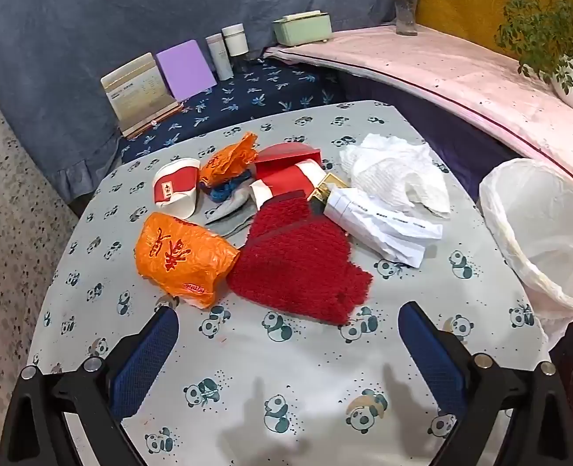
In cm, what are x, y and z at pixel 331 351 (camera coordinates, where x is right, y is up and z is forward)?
(3.7, -9.9, 21.0)

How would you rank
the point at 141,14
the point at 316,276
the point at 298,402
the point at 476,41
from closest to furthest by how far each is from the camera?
the point at 298,402 → the point at 316,276 → the point at 141,14 → the point at 476,41

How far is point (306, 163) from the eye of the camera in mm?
313

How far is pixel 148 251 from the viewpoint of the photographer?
279 millimetres

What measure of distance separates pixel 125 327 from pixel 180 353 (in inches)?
3.54

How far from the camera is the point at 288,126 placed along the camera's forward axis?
0.46 meters

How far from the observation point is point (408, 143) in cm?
35.6

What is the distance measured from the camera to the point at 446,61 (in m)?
0.54

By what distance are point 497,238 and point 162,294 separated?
0.38 metres

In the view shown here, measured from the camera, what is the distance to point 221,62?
839 mm

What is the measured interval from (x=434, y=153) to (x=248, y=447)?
0.43m

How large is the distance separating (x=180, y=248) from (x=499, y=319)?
0.32 m

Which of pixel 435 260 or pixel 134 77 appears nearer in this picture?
pixel 435 260

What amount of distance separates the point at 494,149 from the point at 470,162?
5.12 inches

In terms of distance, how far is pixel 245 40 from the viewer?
0.83 meters

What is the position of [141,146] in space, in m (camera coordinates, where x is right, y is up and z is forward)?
(-0.401, 0.236, 0.645)

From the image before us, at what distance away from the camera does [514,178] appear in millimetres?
294

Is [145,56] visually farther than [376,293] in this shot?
Yes

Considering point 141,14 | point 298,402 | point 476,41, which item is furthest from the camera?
point 476,41

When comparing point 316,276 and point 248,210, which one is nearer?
point 316,276

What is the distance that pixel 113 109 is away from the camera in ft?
2.38

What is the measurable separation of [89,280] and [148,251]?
0.502ft

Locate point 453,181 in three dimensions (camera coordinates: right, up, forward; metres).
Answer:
(0.219, 0.067, 0.303)
